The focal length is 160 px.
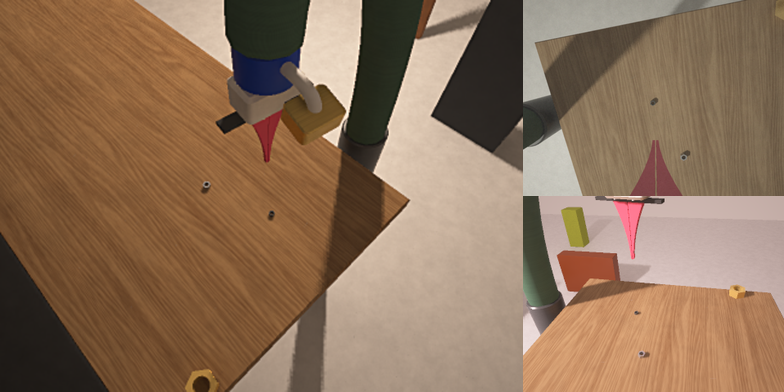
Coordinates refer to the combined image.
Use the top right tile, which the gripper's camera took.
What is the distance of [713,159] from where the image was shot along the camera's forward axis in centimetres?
33.6

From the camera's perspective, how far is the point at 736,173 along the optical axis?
341 mm

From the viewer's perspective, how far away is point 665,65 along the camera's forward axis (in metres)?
0.299

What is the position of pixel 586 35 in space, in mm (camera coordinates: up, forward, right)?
(116, 291, -123)

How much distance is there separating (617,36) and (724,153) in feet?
1.040

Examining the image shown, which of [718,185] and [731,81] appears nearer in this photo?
[731,81]

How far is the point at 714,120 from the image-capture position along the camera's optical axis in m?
0.319

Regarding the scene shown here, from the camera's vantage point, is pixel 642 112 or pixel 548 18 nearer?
pixel 642 112

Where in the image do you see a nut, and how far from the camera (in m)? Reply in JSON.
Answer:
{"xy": [653, 104], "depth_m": 0.310}

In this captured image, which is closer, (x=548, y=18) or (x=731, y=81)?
(x=731, y=81)

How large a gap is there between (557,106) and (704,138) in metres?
0.306

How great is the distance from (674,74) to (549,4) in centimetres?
125.1

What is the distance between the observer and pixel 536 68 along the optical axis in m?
1.182

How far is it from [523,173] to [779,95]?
1.850 meters

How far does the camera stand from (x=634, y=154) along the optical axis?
0.337 m

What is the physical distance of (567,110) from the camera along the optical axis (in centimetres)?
32.0

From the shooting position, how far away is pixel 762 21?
0.921ft

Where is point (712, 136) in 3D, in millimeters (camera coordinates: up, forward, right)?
(-80, 326, 122)
